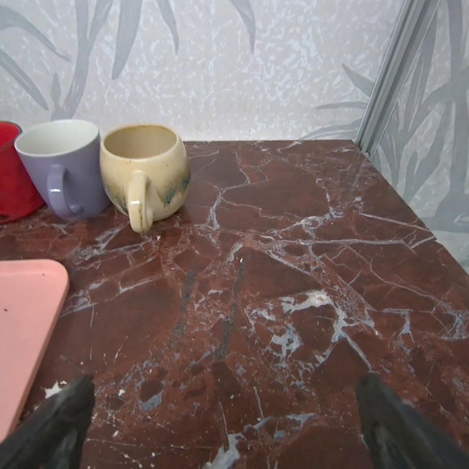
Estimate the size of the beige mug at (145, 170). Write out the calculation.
Actual size ≈ 12.0 cm
Endpoints: (138, 124), (154, 222)
Size in the image = sqrt((154 - 138)^2 + (222 - 124)^2) = 99 px
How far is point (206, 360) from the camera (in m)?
0.22
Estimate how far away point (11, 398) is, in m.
0.19
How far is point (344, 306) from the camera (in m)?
0.26
